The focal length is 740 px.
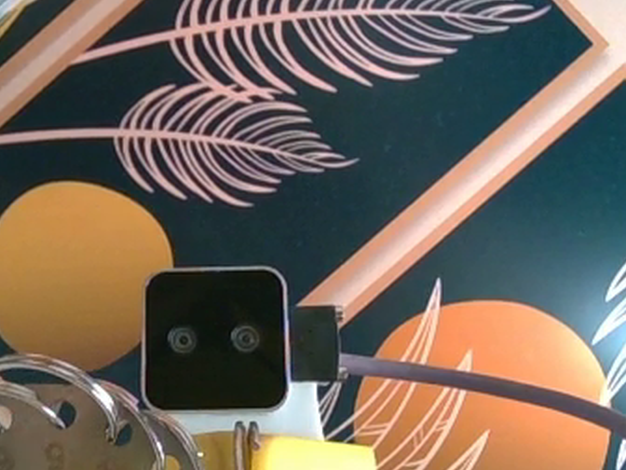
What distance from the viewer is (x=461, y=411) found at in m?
0.682

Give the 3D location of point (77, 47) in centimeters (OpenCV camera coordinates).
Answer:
(-22.2, -17.7, 68.0)

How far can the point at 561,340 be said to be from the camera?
693mm

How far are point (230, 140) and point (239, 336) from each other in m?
0.488

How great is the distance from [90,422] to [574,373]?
63.4cm

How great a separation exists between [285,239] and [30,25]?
31.6 centimetres

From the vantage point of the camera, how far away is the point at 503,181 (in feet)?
2.293

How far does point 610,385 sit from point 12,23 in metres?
0.645

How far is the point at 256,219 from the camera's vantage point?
0.681 metres

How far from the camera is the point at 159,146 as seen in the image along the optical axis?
679mm

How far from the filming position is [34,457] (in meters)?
0.125

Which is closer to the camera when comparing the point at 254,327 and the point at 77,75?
the point at 254,327

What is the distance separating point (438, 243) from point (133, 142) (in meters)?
0.296

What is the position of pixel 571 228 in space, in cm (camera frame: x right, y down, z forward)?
(23.0, -0.5, 70.0)

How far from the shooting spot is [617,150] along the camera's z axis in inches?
27.87

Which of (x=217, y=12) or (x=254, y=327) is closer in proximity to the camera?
(x=254, y=327)

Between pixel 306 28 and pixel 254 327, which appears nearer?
pixel 254 327

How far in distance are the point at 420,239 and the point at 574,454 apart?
0.777 ft

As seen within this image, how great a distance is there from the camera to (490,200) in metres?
0.697

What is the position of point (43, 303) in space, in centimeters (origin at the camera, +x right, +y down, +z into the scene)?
(-25.1, 6.3, 66.1)

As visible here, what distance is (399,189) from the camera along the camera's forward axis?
0.692 meters
